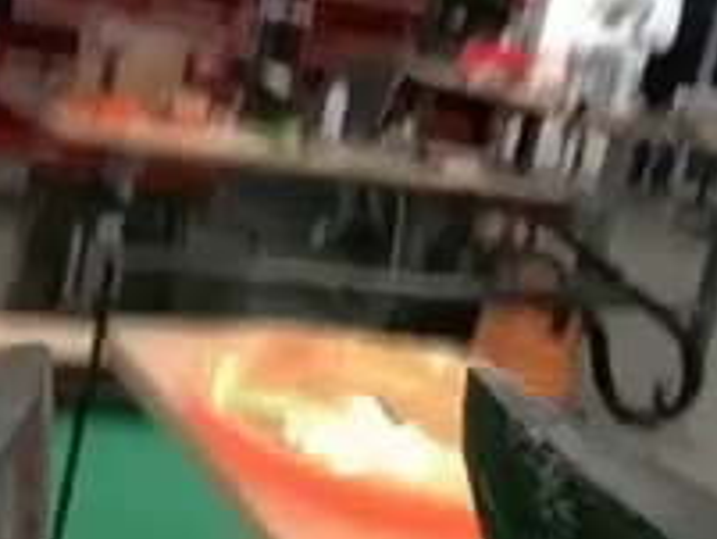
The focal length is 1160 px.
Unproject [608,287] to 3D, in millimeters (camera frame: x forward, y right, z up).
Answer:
(3338, 654, -41)

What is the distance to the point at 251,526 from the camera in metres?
0.363

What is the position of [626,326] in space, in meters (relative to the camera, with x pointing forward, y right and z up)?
(3.740, 0.782, -0.164)

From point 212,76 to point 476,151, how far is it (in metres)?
0.964

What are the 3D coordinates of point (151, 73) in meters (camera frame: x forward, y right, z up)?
(3.156, -0.580, 0.548)

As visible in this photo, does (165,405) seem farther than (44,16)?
No

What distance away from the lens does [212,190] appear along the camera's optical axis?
10.433 feet

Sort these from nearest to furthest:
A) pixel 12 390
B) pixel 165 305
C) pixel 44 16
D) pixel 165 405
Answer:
pixel 12 390 < pixel 165 405 < pixel 165 305 < pixel 44 16

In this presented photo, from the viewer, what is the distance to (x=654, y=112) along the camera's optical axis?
3.578m

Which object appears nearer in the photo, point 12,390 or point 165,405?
point 12,390

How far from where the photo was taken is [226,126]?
3276 millimetres

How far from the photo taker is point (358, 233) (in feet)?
12.327

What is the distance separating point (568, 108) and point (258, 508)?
3.242 meters

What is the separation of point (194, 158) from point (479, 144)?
51.39 inches

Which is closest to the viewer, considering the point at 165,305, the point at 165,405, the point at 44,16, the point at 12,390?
the point at 12,390

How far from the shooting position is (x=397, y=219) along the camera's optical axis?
3634mm

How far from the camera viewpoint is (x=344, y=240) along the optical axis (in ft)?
12.265

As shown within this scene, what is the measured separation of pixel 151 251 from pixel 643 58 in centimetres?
154.2

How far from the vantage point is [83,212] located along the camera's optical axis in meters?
2.761

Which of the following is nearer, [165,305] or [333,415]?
[333,415]

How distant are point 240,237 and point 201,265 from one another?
14.0 centimetres

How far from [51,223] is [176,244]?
33.8cm

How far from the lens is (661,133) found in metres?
3.548
